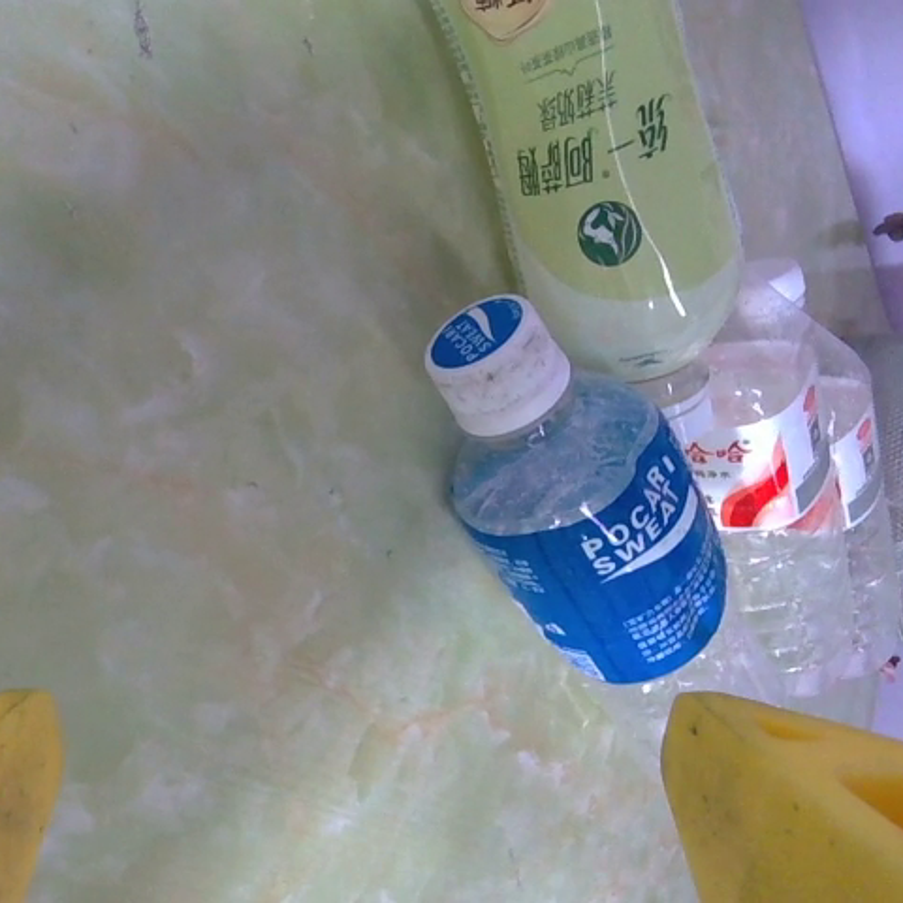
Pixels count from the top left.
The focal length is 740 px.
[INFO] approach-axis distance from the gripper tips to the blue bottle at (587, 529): 3 in
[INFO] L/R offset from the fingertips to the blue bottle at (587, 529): 2 in to the right
